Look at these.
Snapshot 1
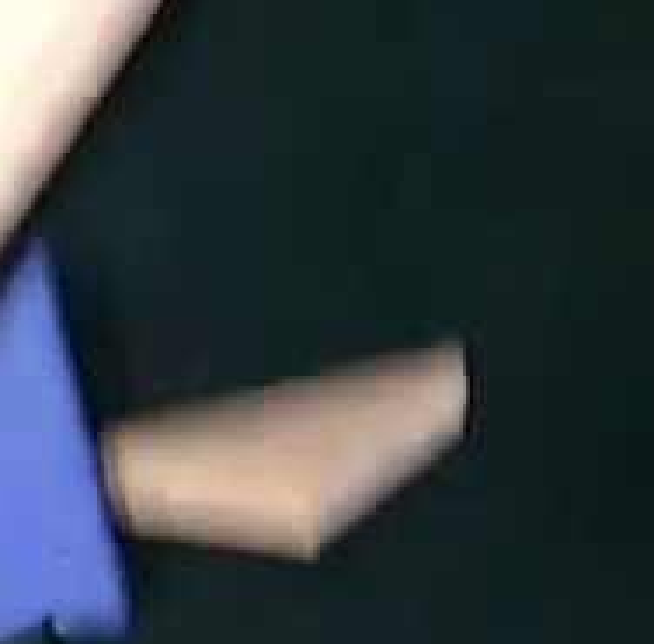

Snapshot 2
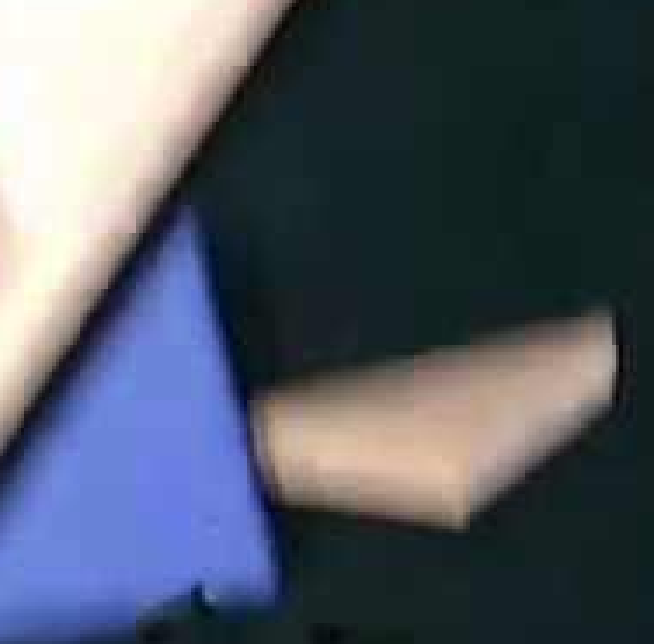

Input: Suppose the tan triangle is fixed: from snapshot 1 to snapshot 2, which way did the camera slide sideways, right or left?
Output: left
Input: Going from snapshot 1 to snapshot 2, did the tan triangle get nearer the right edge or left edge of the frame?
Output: right edge
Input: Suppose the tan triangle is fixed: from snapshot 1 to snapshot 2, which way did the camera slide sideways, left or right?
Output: left
